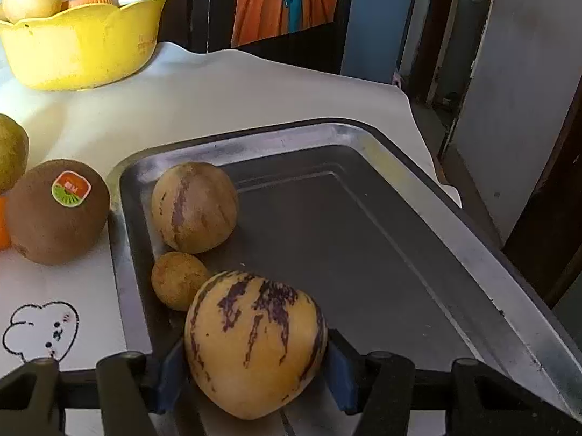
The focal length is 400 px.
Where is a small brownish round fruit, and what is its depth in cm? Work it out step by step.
Pixel: (179, 280)
Edges: (160, 300), (192, 255)
Size in the image = √((192 − 160)² + (300 − 255)²) = 55 px
Actual size ≈ 2.5 cm
Distance from the camera = focal length × actual size ÷ size in the image = 400 × 2.5 ÷ 55 = 18.2 cm
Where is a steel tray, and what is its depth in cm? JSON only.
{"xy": [386, 245], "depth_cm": 22.5}
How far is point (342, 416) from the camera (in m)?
0.15
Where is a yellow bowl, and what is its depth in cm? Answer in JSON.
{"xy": [79, 41], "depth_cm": 30.5}
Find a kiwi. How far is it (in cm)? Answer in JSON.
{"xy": [58, 213], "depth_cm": 17.6}
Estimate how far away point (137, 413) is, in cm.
7.4
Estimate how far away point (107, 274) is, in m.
0.20
